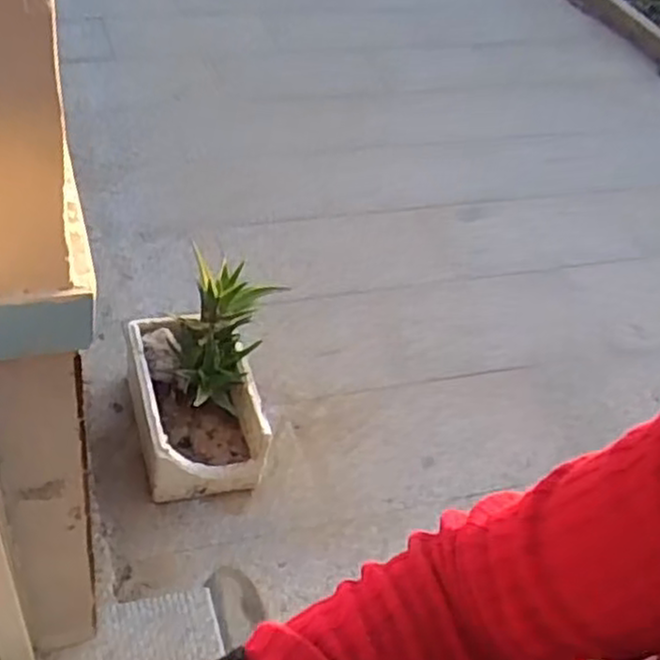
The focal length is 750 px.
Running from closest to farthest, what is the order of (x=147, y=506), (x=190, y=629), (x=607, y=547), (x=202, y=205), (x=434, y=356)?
(x=607, y=547), (x=190, y=629), (x=147, y=506), (x=434, y=356), (x=202, y=205)

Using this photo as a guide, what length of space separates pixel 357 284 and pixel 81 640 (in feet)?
3.811

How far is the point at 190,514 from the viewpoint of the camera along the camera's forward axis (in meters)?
1.395

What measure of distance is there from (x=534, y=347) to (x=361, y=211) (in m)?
0.660

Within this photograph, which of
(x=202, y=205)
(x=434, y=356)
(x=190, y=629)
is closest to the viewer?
(x=190, y=629)

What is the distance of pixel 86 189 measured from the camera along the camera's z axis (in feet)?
6.955

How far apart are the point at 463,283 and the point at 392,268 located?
0.202 m

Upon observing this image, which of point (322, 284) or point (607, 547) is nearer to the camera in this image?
point (607, 547)

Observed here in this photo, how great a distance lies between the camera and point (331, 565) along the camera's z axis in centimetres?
142.4

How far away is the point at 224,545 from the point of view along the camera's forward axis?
1376 millimetres

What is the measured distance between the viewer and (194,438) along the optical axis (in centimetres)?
146.7

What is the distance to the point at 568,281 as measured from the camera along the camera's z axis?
219.9 cm

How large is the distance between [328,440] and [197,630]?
538 millimetres

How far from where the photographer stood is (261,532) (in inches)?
55.61

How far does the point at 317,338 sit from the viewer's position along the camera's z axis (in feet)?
5.922

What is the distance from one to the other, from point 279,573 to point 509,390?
768mm

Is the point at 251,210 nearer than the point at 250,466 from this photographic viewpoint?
No

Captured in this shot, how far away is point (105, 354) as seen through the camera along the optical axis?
1643 millimetres

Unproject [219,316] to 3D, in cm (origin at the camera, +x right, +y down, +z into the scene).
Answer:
(-22.4, -2.7, 148.6)

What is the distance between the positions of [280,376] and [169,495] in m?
0.413

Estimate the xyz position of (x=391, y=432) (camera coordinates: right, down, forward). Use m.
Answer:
(0.129, 0.227, 1.678)

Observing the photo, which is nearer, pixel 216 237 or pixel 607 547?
pixel 607 547

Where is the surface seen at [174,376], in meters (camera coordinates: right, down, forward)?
(-0.312, 0.093, 1.464)
